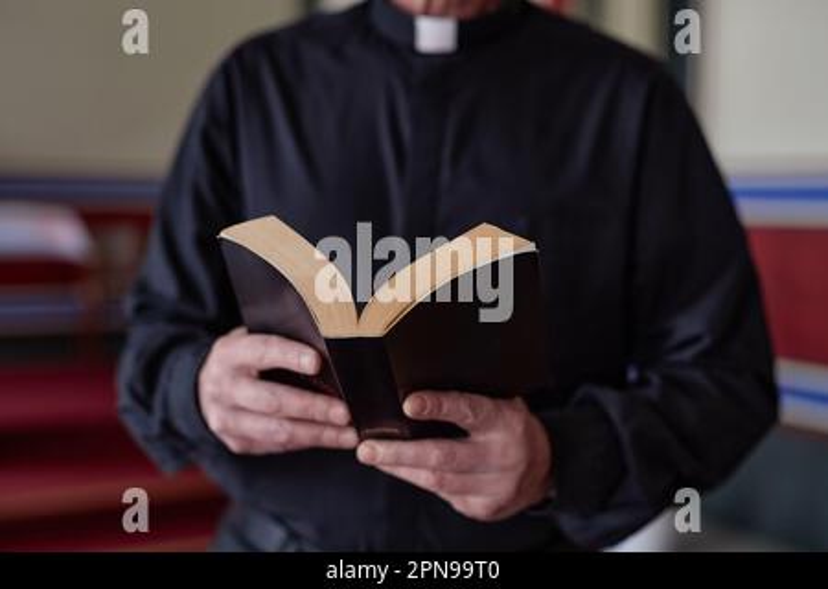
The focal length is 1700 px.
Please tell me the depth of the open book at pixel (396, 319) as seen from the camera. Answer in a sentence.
From where the picture was taken, the open book at pixel (396, 319) is about 1.159 metres away.

